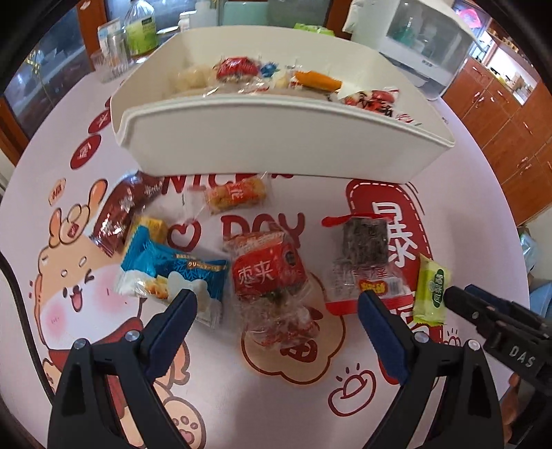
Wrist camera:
1. Kindly provide the distance between point (293, 267) and point (350, 237). I need it in centimeters. Roughly is fine. Digits only.
6
2. What is the distance between the camera and point (432, 161)? I need it in centimeters. Roughly is fine. Digits only.
16
3. What is the distance between the camera and point (183, 235)? I need it in centimeters. Roughly is fine. Digits only.
16
4. Of point (293, 267) and point (252, 157), which lies nearer to the camera?
point (293, 267)
5. Estimate depth: point (201, 316). I need it in centimeters. Roughly is fine. Digits only.
13
6. What is the distance between the camera and point (350, 237)? I need it in centimeters. Roughly is fine. Digits only.
16
